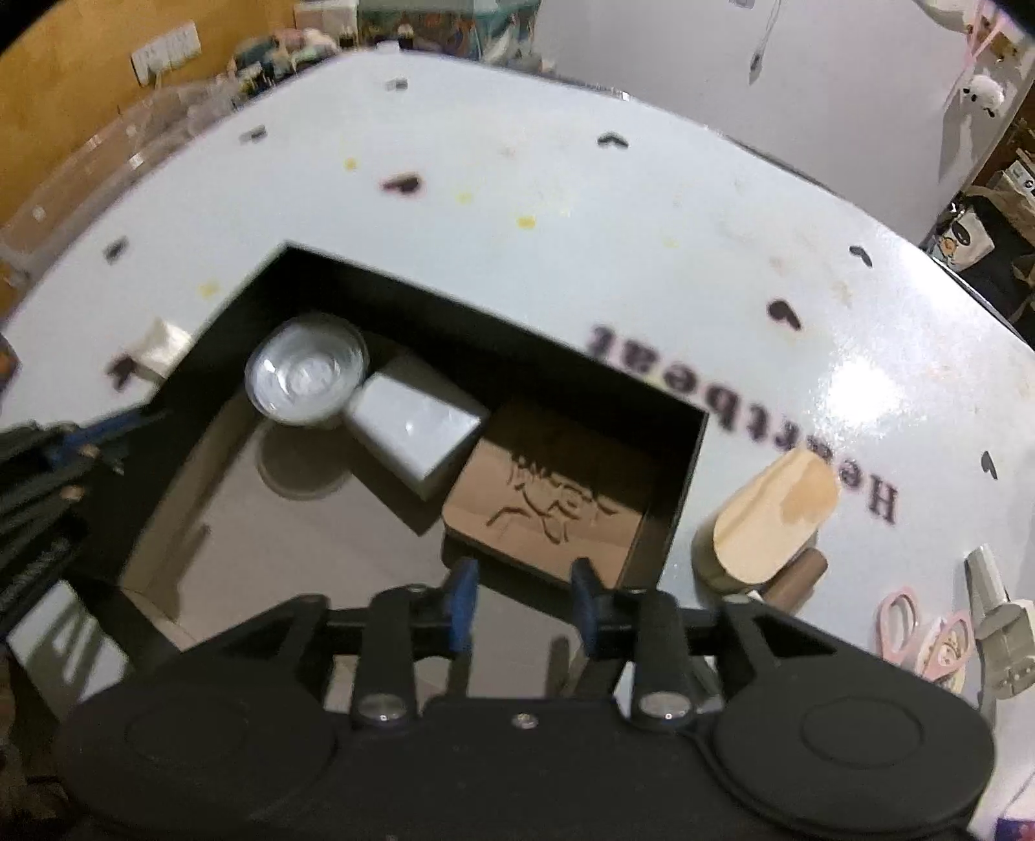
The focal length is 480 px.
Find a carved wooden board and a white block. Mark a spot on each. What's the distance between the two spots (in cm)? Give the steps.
Carved wooden board: pixel (549, 498), depth ≈ 19.4 cm
White block: pixel (415, 420), depth ≈ 19.5 cm
Gap across the image ≈ 6.3 cm
Depth gap = 19.5 − 19.4 = 0.1 cm
Distance = √(gap across the image² + depth gap²) = √(6.3² + 0.1²) = 6.3 cm
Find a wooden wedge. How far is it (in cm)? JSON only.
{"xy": [770, 517], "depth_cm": 19.8}
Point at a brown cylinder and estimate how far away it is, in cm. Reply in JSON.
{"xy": [802, 576], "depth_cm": 19.4}
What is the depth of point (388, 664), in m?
0.065
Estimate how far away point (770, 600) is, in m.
0.190
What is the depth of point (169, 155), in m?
0.381
